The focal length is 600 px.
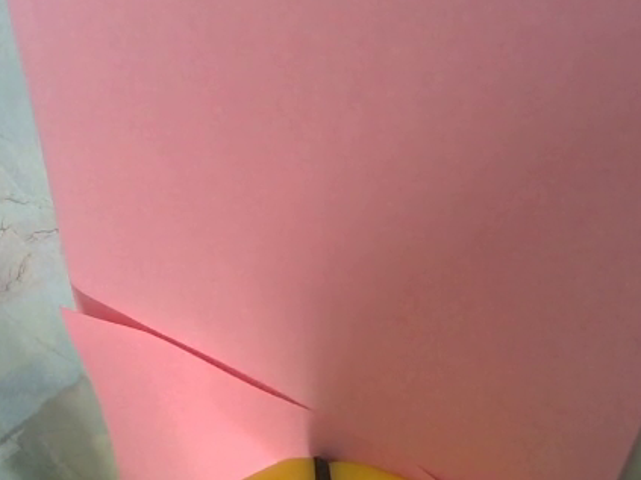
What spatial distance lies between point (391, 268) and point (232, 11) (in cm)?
3.4

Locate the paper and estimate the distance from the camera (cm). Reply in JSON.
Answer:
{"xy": [417, 129], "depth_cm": 6.1}

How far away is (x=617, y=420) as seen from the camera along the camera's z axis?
0.060m

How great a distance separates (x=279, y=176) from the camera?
0.074m

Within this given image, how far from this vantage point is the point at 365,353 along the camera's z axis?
7.7cm

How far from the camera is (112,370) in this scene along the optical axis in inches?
4.77

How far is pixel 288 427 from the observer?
3.65 inches

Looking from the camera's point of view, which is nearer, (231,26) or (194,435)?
(231,26)

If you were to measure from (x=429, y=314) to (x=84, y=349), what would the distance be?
0.281ft

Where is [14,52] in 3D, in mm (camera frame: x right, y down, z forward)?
(-50, -30, 97)

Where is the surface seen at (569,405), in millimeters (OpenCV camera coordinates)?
(27, 18, 63)

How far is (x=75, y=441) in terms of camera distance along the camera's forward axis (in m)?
0.152

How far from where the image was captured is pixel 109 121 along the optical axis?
0.294 feet

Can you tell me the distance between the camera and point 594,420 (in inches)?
2.42

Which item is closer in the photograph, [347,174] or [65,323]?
[347,174]

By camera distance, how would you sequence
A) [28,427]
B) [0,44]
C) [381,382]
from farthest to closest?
[28,427], [0,44], [381,382]
